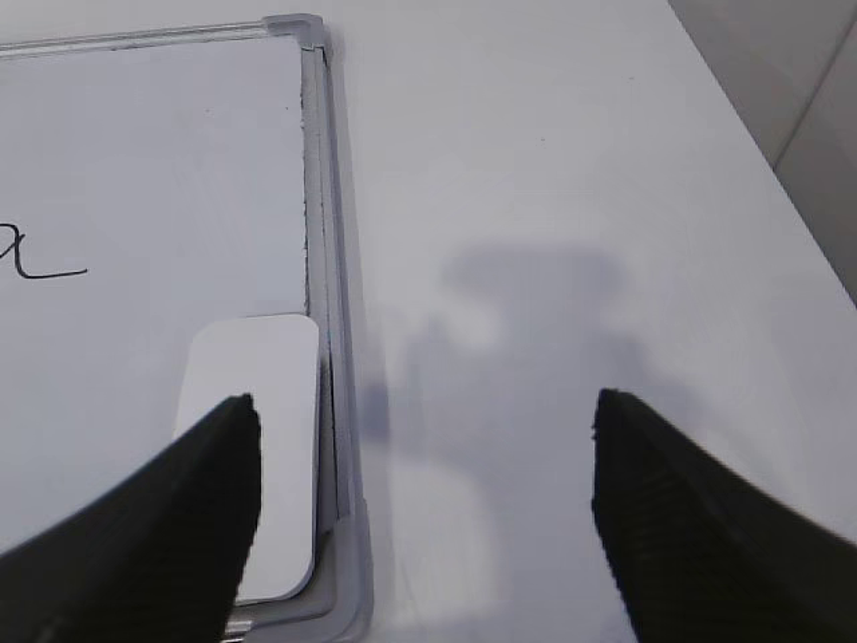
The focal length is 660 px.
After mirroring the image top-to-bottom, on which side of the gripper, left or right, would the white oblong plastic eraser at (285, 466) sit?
left
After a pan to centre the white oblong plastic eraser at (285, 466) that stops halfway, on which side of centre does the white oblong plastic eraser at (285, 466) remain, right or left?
left
